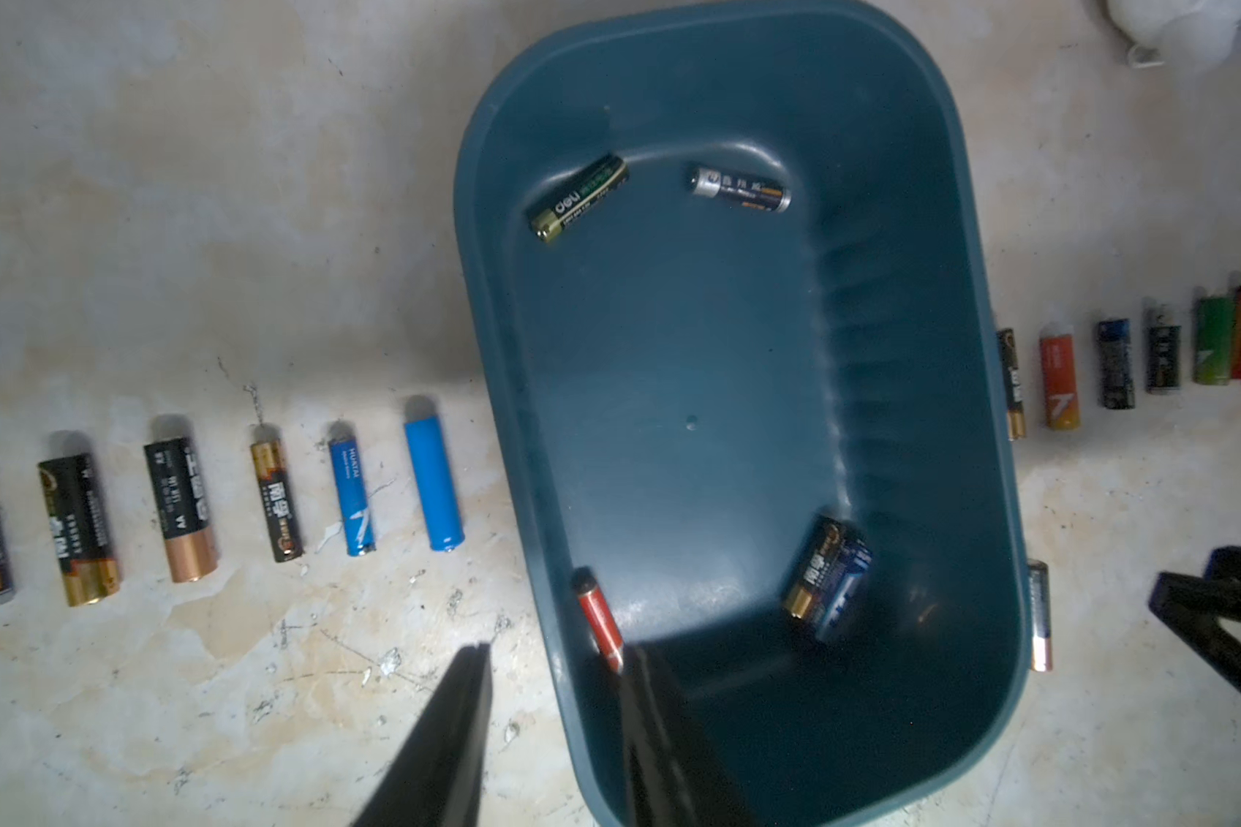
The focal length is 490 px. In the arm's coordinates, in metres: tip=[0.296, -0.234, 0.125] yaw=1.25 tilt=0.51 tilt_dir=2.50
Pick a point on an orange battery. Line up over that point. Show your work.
Orange battery: pixel (1057, 346)
Spot straight below the gripper: (544, 580)
Gap right in the image ≈ 0.259 m
Gap up in the image ≈ 0.070 m
Image right, in the arm's axes = (cos(yaw), sin(yaw)) = (cos(1.25), sin(1.25)) = (0.315, 0.949)
Image up, in the arm's axes = (-sin(yaw), cos(yaw)) = (-0.949, 0.315)
Move = gap right * image right + gap up * image up = 0.259 * (0.315, 0.949) + 0.070 * (-0.949, 0.315) = (0.015, 0.268) m
Goal = tip + move = (0.296, -0.234) + (0.015, 0.268) = (0.311, 0.034) m
Length of the move = sqrt(0.015^2 + 0.268^2) = 0.268 m
Already lined up (within 0.02 m)? 0.268 >= 0.02, so no
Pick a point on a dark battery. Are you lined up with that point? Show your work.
Dark battery: pixel (67, 474)
Spot straight below the gripper: (544, 580)
Gap right in the image ≈ -0.158 m
Gap up in the image ≈ 0.025 m
Image right, in the arm's axes = (cos(yaw), sin(yaw)) = (cos(1.25), sin(1.25)) = (0.315, 0.949)
Image up, in the arm's axes = (-sin(yaw), cos(yaw)) = (-0.949, 0.315)
Move = gap right * image right + gap up * image up = -0.158 * (0.315, 0.949) + 0.025 * (-0.949, 0.315) = (-0.073, -0.142) m
Goal = tip + move = (0.296, -0.234) + (-0.073, -0.142) = (0.223, -0.376) m
Length of the move = sqrt((-0.073)^2 + (-0.142)^2) = 0.160 m
Lined up (within 0.02 m)? 0.160 >= 0.02, so no
